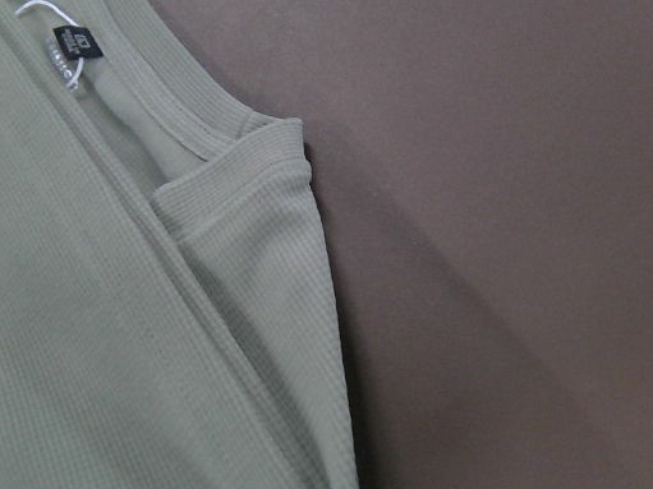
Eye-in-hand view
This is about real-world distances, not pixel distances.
The estimated distance from the spot at pixel (511, 157) to the spot at pixel (27, 488) is 199 millimeters.
The distance between the lens and the spot at pixel (414, 427) is 198 millimeters.
Of the spot at pixel (513, 423) and the spot at pixel (23, 18), the lower depth value goes to the spot at pixel (513, 423).
The camera sees the spot at pixel (27, 488) at a depth of 189 millimeters.
The distance between the lens and the spot at pixel (543, 278) is 202 millimeters.
In this image, the depth of the spot at pixel (511, 157) is roughly 210 millimeters.
